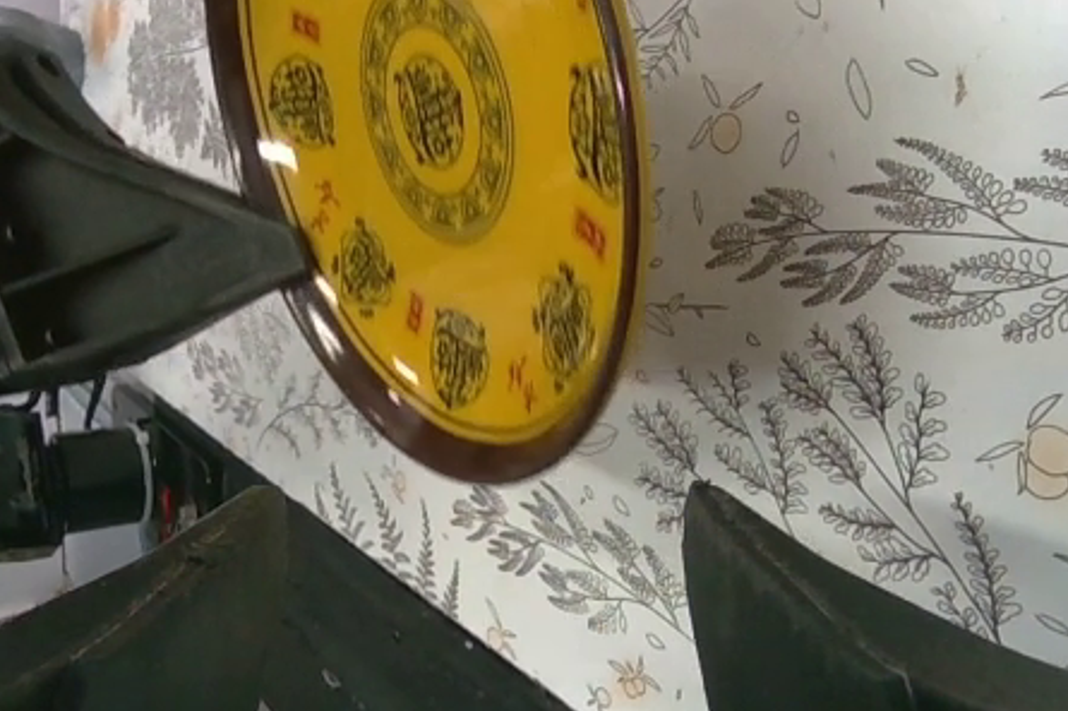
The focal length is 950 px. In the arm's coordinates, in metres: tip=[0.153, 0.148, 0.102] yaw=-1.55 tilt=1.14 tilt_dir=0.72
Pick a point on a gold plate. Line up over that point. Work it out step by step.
Gold plate: pixel (421, 44)
Where the gripper would land: (835, 445)
Gap right in the image ~ -0.046 m
Gap up in the image ~ 0.081 m
Image right, in the arm's axes = (cos(yaw), sin(yaw)) = (cos(-1.55), sin(-1.55)) = (0.021, -1.000)
Image up, in the arm's axes = (-sin(yaw), cos(yaw)) = (1.000, 0.021)
Move = gap right * image right + gap up * image up = -0.046 * (0.021, -1.000) + 0.081 * (1.000, 0.021) = (0.080, 0.048) m
Target = tip + move = (0.153, 0.148) + (0.080, 0.048) = (0.233, 0.196) m
Length of the move = sqrt(0.080**2 + 0.048**2) = 0.093 m
Lined up to begin with (within 0.02 m)? 0.093 >= 0.02, so no
